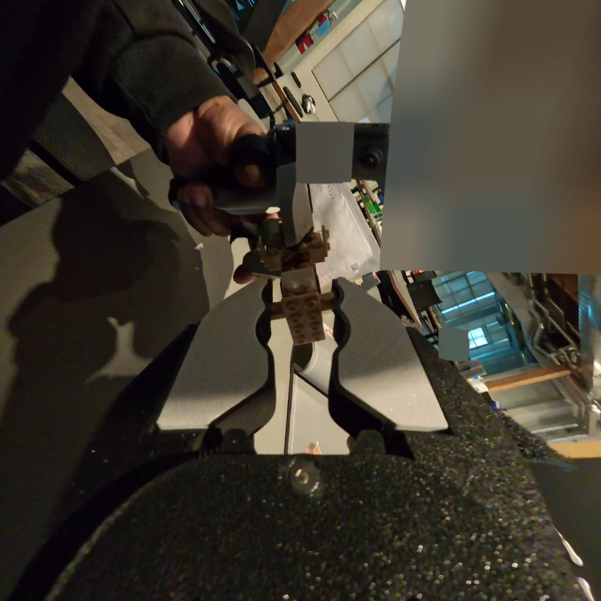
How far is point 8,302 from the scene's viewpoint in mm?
139

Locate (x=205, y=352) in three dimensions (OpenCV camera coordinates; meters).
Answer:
(-0.030, 0.016, 0.082)

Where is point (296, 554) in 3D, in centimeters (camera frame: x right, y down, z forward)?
(-0.1, 4.0, 4.1)

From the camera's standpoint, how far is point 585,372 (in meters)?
4.688

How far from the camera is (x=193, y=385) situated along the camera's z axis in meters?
0.072

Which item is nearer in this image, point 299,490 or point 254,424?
point 299,490

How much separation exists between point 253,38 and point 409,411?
8.005ft

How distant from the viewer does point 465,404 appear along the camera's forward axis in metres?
0.067

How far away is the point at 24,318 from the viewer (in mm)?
142

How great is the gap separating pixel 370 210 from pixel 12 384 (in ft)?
13.945

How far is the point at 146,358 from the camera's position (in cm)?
18.5

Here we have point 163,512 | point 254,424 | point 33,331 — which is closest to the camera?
point 163,512

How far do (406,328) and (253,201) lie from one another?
11.5 centimetres

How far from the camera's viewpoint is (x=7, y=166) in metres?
0.160

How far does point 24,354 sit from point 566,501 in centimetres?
70.4

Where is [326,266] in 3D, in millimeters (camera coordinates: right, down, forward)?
(42, -55, 416)

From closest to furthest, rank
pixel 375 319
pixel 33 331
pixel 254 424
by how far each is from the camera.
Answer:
pixel 254 424, pixel 375 319, pixel 33 331

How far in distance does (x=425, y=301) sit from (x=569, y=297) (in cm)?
363.8

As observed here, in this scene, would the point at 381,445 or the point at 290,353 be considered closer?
the point at 381,445

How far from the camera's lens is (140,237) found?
8.81 inches

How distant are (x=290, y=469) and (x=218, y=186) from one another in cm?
20.3

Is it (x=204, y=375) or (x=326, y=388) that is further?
(x=326, y=388)

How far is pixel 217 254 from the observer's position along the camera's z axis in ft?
0.983
